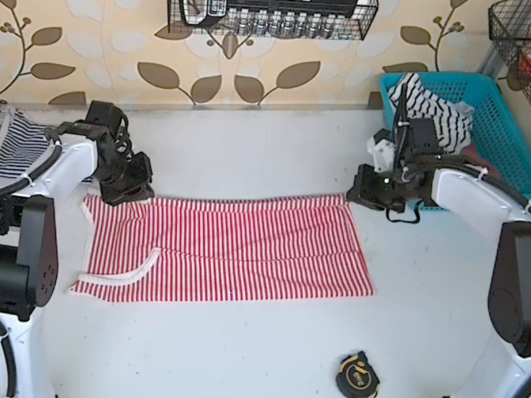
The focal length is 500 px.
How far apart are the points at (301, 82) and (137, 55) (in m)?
0.397
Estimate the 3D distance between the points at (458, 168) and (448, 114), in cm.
50.8
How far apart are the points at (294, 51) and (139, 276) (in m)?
0.604
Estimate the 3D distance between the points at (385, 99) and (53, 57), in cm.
75.7
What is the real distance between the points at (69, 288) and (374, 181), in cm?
57.6
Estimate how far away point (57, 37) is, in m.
1.111
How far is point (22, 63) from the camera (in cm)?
117.0
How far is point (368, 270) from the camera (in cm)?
95.6
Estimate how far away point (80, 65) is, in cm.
116.9
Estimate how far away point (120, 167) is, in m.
0.853
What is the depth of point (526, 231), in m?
0.513
